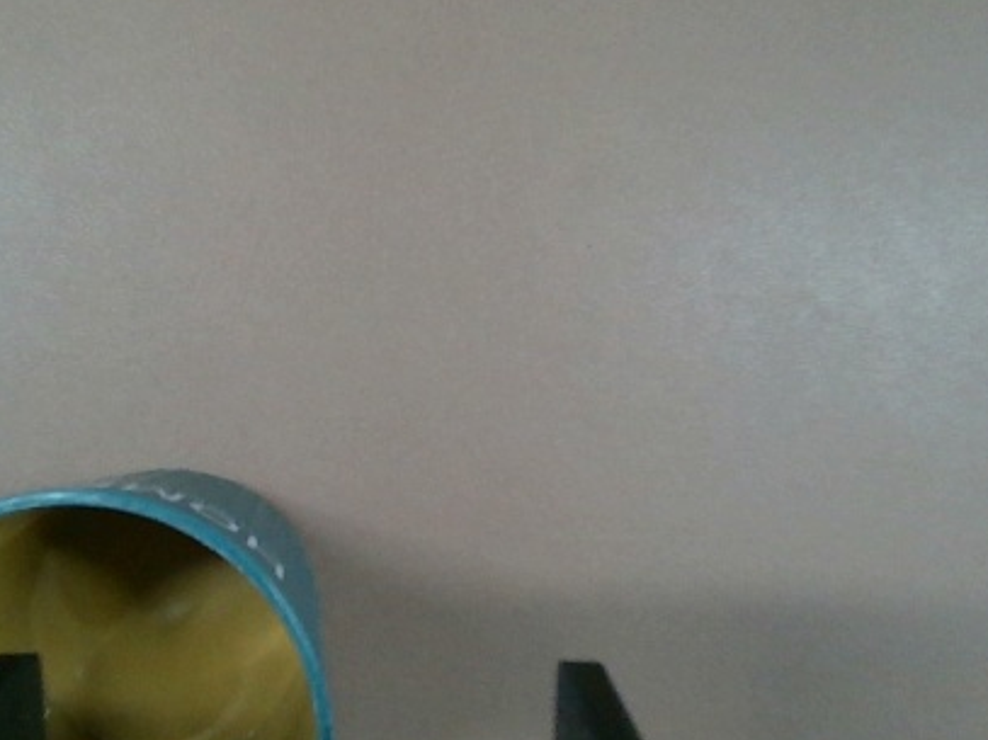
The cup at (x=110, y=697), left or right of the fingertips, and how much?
Estimate: 5.3 centimetres left.
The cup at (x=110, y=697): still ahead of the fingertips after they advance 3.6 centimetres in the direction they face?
Yes.
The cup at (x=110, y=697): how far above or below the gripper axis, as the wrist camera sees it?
Approximately 3.6 centimetres down.
